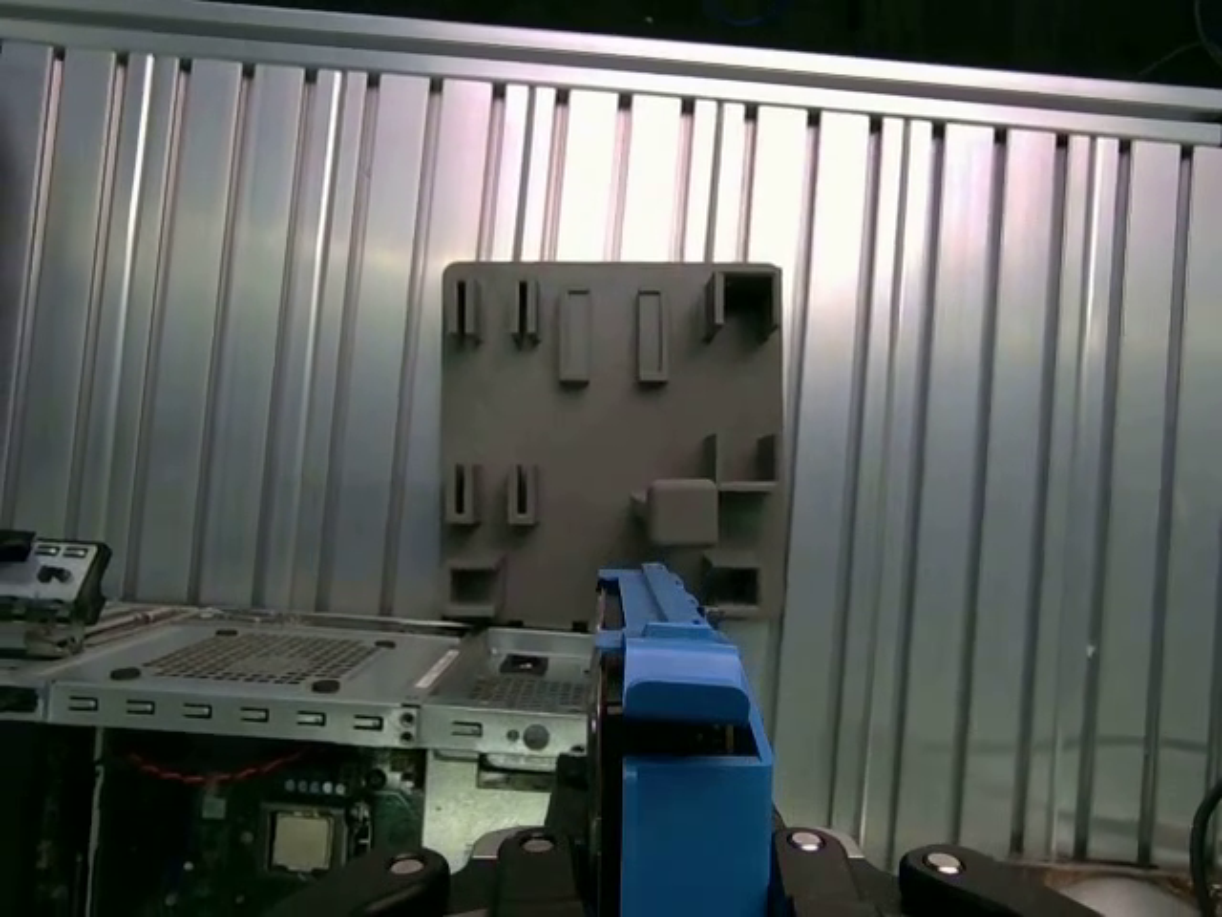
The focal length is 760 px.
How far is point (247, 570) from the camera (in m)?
0.46
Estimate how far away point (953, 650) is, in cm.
46.4
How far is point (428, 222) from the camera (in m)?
0.47
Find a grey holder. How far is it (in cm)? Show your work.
Position in the image: (613, 411)
Opposite edges: (443, 446), (781, 446)
Size in pixels = 781 - 443 = 338 px
Real size: about 19.9 cm
Depth = focal length * real size / size in pixels = 760 * 19.9 / 338 = 44.7 cm
